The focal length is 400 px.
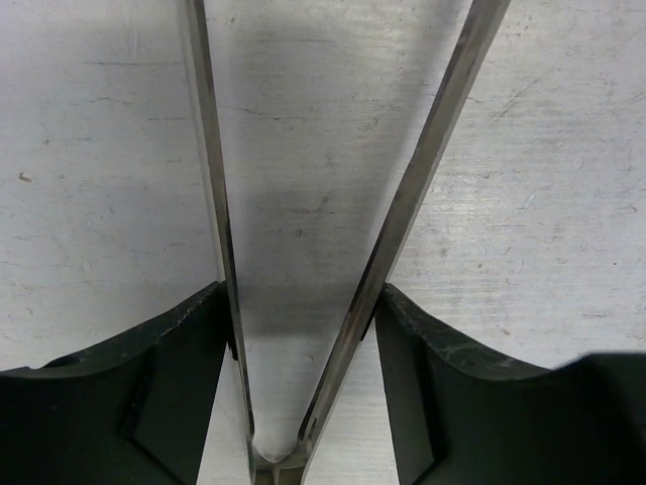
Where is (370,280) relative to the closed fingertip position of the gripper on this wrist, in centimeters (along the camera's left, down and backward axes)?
(-2.7, -0.4, -0.2)

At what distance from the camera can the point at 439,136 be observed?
0.430ft

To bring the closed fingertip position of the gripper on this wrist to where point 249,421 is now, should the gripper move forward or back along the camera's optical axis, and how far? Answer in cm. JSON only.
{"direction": "forward", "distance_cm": 3.0}

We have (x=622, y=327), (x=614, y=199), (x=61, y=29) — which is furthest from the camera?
(x=622, y=327)

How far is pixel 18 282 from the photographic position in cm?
14.9

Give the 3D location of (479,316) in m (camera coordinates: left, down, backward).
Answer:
(-0.066, 0.028, -0.159)

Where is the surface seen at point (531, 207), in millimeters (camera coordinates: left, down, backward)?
(-78, -14, -141)

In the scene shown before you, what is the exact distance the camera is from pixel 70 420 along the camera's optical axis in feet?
0.182

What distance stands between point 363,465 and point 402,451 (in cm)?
10.9

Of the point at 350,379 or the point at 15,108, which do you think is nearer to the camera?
the point at 15,108

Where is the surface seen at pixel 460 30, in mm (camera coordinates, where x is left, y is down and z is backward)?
(-44, -65, -119)

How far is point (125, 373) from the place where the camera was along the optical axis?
69 mm

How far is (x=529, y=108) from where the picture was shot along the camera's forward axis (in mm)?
128

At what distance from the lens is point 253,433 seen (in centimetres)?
18.2

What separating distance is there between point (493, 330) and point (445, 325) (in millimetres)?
77

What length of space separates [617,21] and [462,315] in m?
0.109

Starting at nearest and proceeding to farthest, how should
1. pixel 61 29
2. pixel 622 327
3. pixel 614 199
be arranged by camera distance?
pixel 61 29 → pixel 614 199 → pixel 622 327

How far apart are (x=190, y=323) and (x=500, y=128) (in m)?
0.114

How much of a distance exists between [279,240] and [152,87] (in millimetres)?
64

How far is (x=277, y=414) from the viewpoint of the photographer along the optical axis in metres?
0.178

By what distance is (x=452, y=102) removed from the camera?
12.7 cm

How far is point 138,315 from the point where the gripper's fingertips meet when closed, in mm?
66

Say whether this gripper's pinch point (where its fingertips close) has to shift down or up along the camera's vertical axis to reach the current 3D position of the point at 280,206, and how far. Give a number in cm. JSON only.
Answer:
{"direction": "up", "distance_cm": 3.1}

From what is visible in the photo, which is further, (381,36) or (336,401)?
(336,401)

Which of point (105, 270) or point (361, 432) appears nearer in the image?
point (105, 270)

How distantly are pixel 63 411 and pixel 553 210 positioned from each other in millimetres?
154

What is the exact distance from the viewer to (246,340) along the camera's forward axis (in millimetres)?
161
